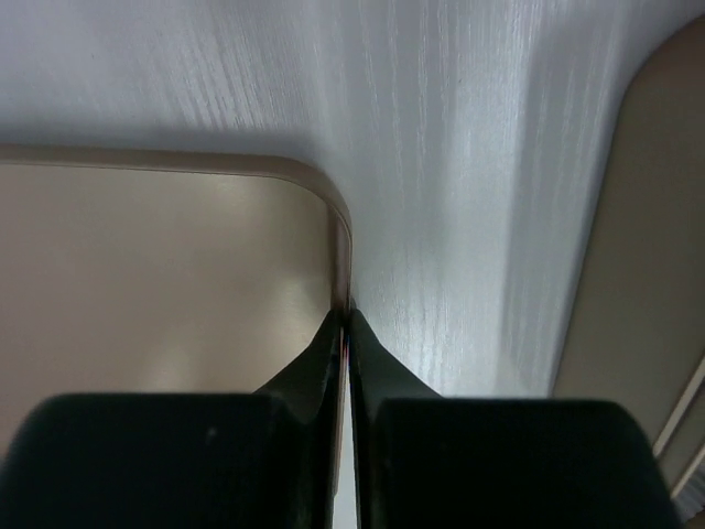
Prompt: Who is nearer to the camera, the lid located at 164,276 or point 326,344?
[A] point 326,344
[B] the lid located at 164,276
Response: [A] point 326,344

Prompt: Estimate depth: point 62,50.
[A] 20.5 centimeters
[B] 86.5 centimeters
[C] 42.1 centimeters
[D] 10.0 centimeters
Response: [D] 10.0 centimeters

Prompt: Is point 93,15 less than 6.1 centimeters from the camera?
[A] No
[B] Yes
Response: [A] No

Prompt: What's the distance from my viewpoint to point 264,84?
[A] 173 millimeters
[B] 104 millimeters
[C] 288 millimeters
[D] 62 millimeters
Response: [B] 104 millimeters

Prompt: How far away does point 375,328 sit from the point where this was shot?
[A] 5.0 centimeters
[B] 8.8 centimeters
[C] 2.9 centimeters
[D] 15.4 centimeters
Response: [D] 15.4 centimeters

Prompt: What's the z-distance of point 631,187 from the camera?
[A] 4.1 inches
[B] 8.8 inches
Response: [A] 4.1 inches

